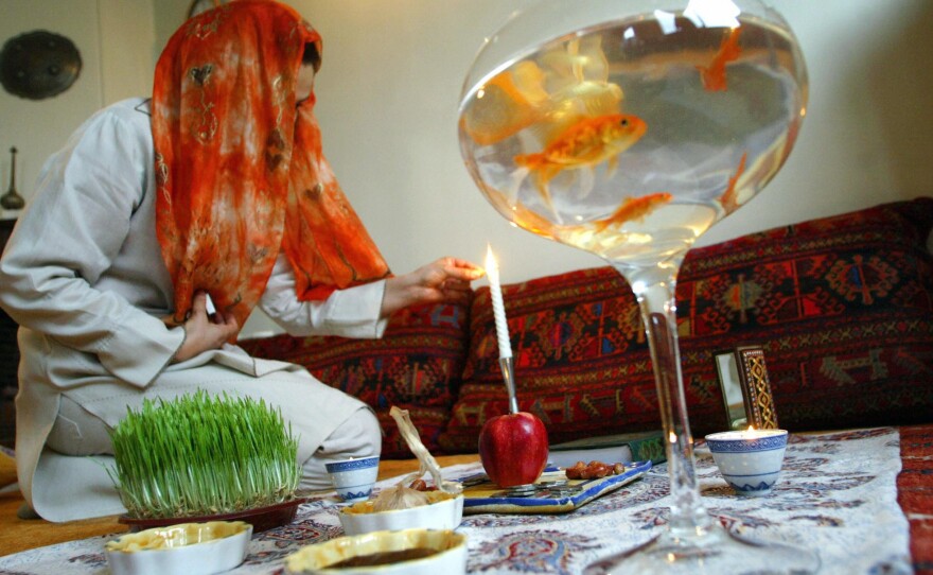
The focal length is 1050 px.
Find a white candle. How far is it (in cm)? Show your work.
Location: (497, 305)
Edges: (487, 244), (506, 356)
Span in pixels = sqrt((506 - 487)^2 + (356 - 244)^2) = 114 px
Physical span: about 14.9 cm
Depth = focal length * physical span / span in pixels = 1050 * 14.9 / 114 = 137.2 cm
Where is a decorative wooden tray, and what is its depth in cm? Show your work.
Location: (542, 491)
Edges: (463, 502), (650, 468)
Span in pixels = sqrt((650 - 463)^2 + (502 - 468)^2) = 190 px
Physical span: about 22.7 cm
Depth = focal length * physical span / span in pixels = 1050 * 22.7 / 190 = 125.4 cm
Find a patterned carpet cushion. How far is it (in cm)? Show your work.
Location: (390, 368)
Edges: (240, 343), (458, 375)
Span in pixels = sqrt((458 - 240)^2 + (375 - 343)^2) = 220 px
Physical span: about 54.8 cm
Depth = focal length * physical span / span in pixels = 1050 * 54.8 / 220 = 261.5 cm
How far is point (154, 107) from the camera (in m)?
1.958
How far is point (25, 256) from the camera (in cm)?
176.2
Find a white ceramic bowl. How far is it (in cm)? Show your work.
Location: (405, 518)
Edges: (340, 522), (462, 509)
Span in pixels = sqrt((462 - 340)^2 + (522 - 509)^2) = 123 px
Physical span: about 12.6 cm
Depth = focal length * physical span / span in pixels = 1050 * 12.6 / 123 = 107.6 cm
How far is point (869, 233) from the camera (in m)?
2.060
